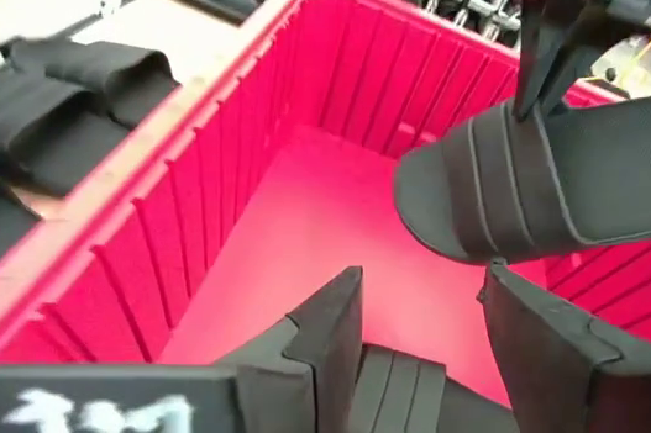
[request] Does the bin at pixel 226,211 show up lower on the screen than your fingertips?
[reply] no
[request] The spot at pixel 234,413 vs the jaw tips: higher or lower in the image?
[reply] lower
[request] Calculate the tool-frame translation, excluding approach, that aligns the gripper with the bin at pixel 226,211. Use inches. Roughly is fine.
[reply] 6 to the left, 3 down
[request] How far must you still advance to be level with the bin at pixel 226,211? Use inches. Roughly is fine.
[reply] 10
